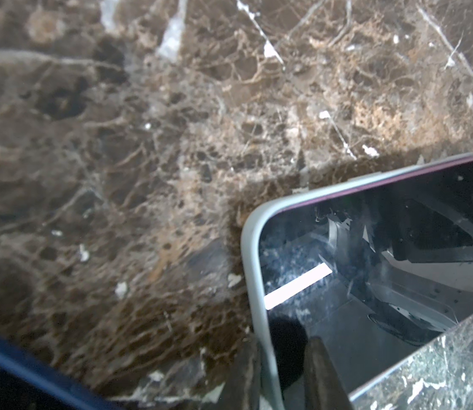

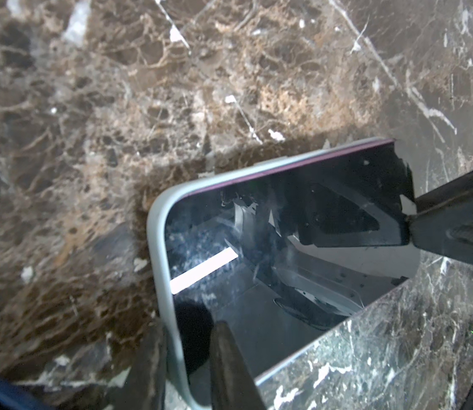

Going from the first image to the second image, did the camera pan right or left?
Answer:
Right
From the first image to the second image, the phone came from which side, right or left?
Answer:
Right
